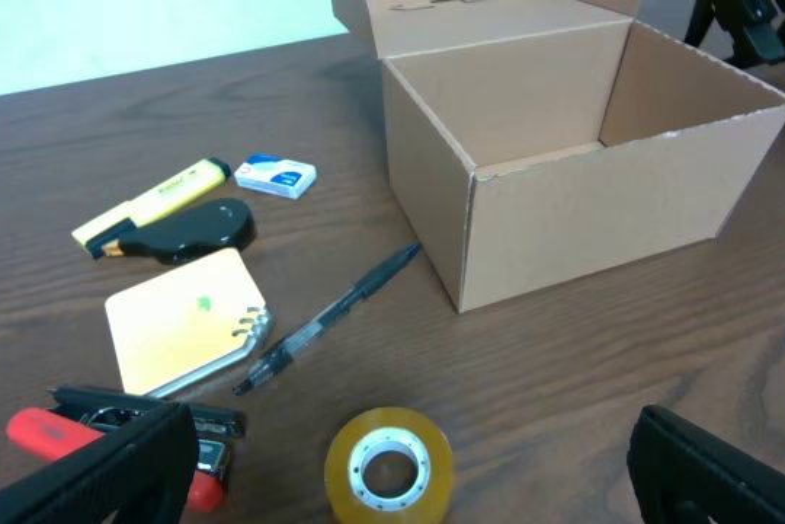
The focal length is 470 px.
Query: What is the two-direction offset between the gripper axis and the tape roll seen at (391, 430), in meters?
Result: 0.008 meters to the left and 0.090 meters down
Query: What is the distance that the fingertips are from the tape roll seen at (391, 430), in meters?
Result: 0.126 meters
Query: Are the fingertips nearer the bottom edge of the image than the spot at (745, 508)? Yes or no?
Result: no
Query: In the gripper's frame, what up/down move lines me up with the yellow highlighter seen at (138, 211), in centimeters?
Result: 4.1 centimeters down
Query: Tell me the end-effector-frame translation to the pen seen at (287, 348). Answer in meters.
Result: 0.067 meters to the left, 0.084 meters down and 0.141 meters forward
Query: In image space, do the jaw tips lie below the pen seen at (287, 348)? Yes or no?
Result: yes
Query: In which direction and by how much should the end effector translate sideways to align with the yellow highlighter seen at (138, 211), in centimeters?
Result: 19.0 centimeters to the left
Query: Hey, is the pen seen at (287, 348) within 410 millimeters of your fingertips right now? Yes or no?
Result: yes
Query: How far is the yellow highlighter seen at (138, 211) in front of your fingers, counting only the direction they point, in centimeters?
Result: 24.0 centimeters
